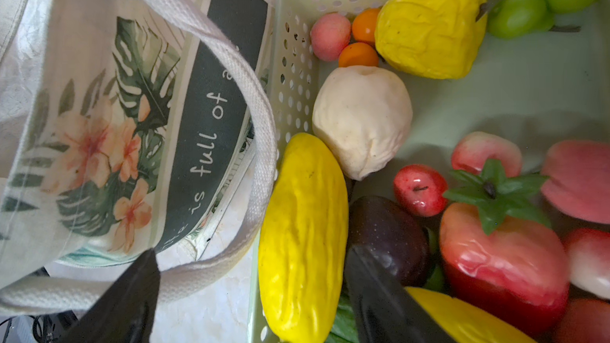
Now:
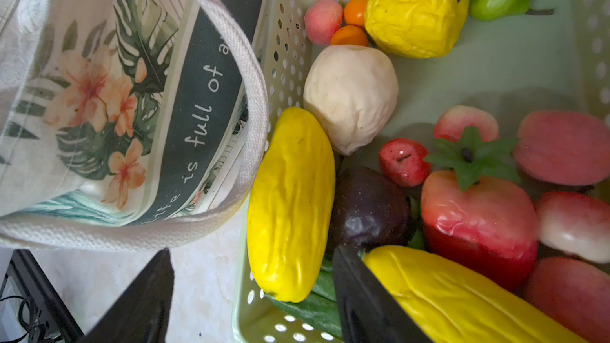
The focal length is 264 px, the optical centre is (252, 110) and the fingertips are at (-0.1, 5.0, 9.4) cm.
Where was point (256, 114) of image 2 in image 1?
[264, 145]
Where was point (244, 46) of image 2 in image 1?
[250, 77]
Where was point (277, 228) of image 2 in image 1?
[291, 274]
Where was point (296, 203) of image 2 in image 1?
[310, 245]
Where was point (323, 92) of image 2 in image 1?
[333, 119]
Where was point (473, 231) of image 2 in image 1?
[498, 274]
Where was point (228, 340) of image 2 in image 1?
out of view
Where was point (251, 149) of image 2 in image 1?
[260, 182]
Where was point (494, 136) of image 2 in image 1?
[519, 168]
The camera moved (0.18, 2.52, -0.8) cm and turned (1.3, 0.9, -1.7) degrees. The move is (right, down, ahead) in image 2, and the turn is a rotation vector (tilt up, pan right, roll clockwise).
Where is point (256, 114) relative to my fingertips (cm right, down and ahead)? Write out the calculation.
In image 1: (264, 145)
Lens distortion: small
With the camera's turn undone = (264, 145) rotated by (-1.3, -0.9, 1.7) degrees = (259, 151)
Shift in y = 151 - 114 = 37 px
Pixels from centre = 151 - 110 = 41 px
Depth = (focal length · move down - pixels from centre · move ahead) / shift = (264 · 2.52 - 41 · (-0.8)) / 37 = (665.28 - (-32.8)) / 37 = 698.08 / 37 = 18.9 cm
Right of the camera = (x - centre x) · depth / focal length = (256 - 252) · 18.9 / 264 = 0.3 cm
Down from the camera = (y - centre y) · depth / focal length = (114 - 110) · 18.9 / 264 = 0.3 cm
Offset = (right, down, depth) - fingertips = (0.3, 0.3, 18.9) - (-0.1, 5.0, 9.4) = (0.4, -4.7, 9.5) cm
Would the fingertips close on that exact spot? no
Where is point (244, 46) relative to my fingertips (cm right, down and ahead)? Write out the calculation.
In image 1: (250, 77)
Lens distortion: small
With the camera's turn undone = (250, 77) rotated by (-1.3, -0.9, 1.7) degrees = (247, 83)
Shift in y = 83 - 46 = 37 px
Pixels from centre = 83 - 110 = -27 px
Depth = (focal length · move down - pixels from centre · move ahead) / shift = (264 · 2.52 - (-27) · (-0.8)) / 37 = (665.28 - 21.6) / 37 = 643.68 / 37 = 17.4 cm
Right of the camera ≈ -0.5 cm
Down from the camera ≈ -4.0 cm
Offset = (right, down, depth) - fingertips = (-0.5, -4.0, 17.4) - (-0.1, 5.0, 9.4) = (-0.4, -9.0, 8.0) cm
Would the fingertips close on that exact spot? no
